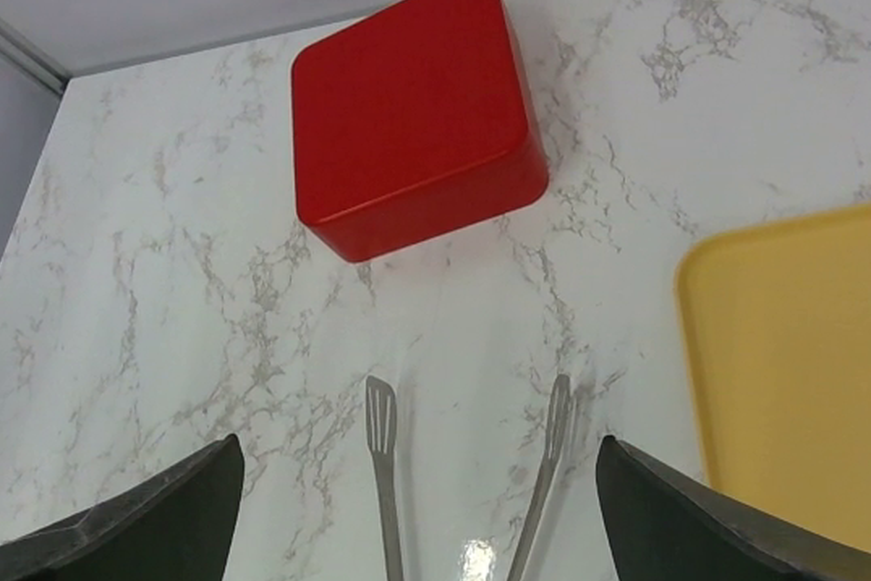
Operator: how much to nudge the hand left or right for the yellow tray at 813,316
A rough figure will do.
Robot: Right by 23 cm
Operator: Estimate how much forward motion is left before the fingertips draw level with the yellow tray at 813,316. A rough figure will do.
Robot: 18 cm
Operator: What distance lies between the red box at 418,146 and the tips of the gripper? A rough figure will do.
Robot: 35 cm
